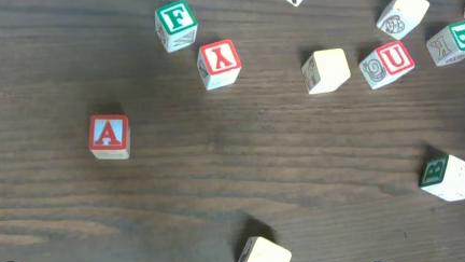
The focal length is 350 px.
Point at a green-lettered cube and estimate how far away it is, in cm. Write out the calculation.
Pixel: (450, 176)
Edge pixels: (442, 197), (460, 158)
Size in pixels = √((460 − 442)² + (197 − 158)²) = 43 px
True size ≈ 3.8 cm
Depth = focal length × true size / size in pixels = 350 × 3.8 / 43 = 30.9 cm
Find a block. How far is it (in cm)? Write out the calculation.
Pixel: (405, 12)
Edge pixels: (388, 5), (418, 24)
Size in pixels = √((418 − 388)² + (24 − 5)²) = 36 px
True size ≈ 3.5 cm
Depth = focal length × true size / size in pixels = 350 × 3.5 / 36 = 34.0 cm
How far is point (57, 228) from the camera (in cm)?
29.4
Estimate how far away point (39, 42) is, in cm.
33.3
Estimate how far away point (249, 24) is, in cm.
35.8
